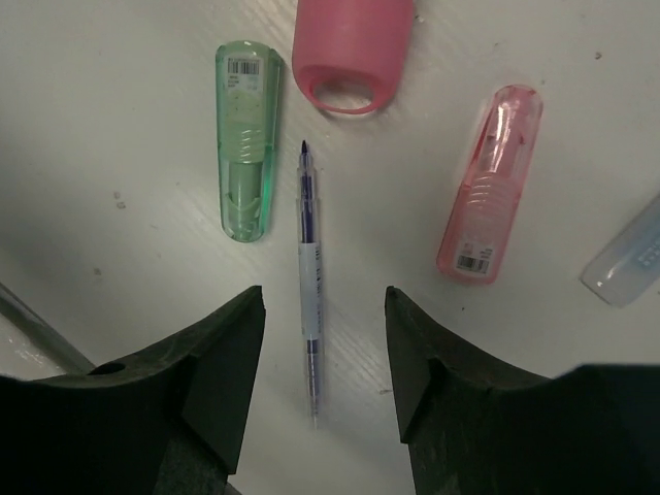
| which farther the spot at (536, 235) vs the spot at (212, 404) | The spot at (536, 235) |
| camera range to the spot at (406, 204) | 18.4cm |
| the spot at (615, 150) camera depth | 17.0cm |
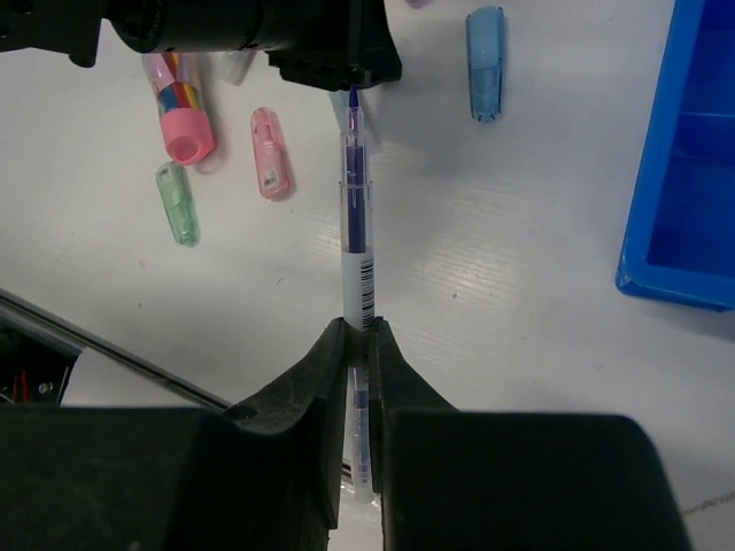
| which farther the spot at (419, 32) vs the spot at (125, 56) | The spot at (125, 56) |
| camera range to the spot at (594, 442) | 3.2cm |
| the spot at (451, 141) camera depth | 32.8cm |
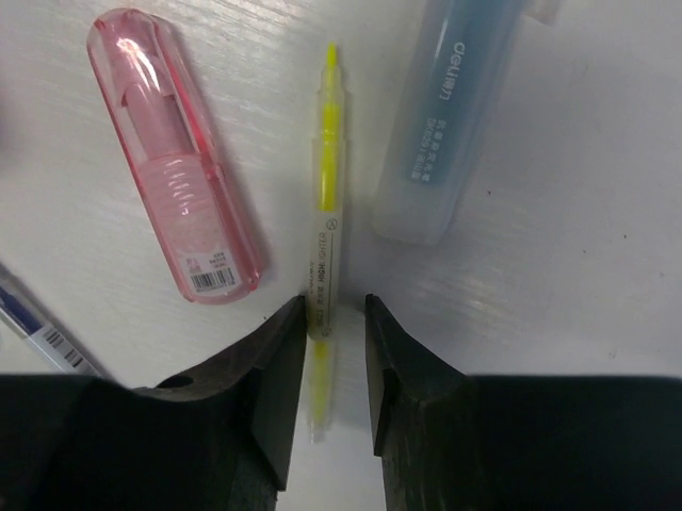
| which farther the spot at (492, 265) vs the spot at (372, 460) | The spot at (372, 460) |
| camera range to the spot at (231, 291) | 13.2cm |
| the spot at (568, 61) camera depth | 11.7cm |
